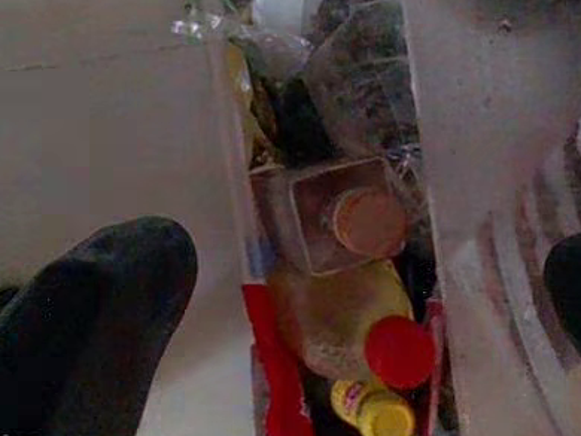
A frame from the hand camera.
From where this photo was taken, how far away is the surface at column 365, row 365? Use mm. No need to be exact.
363 millimeters.

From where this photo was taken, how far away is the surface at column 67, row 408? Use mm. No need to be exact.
64 millimeters.

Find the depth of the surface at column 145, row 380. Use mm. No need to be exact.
87 millimeters.

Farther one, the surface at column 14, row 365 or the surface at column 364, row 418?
The surface at column 364, row 418.

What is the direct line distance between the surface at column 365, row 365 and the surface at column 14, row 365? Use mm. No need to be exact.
317 millimeters.

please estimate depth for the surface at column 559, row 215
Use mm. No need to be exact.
112 millimeters.

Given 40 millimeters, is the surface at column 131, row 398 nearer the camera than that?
No.

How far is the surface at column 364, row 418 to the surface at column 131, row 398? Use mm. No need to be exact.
300 millimeters.

